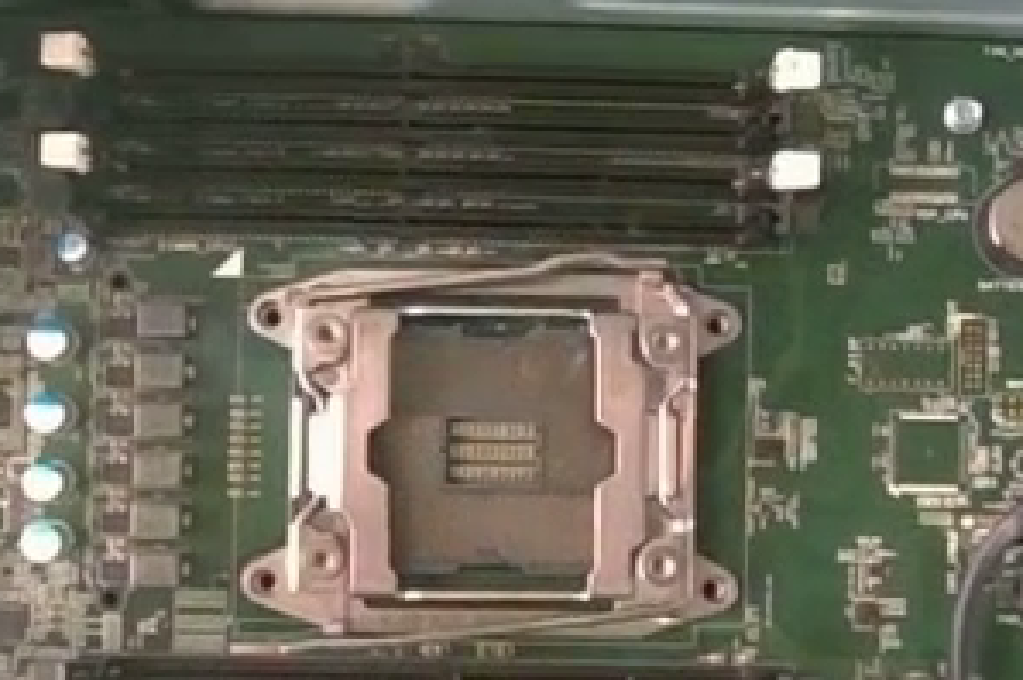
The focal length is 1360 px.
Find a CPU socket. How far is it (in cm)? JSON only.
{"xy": [499, 420], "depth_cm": 28.6}
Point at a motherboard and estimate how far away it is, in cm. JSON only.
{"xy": [406, 482], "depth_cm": 28.4}
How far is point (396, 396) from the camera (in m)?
0.28
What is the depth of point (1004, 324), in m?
0.29
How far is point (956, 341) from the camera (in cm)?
29.0
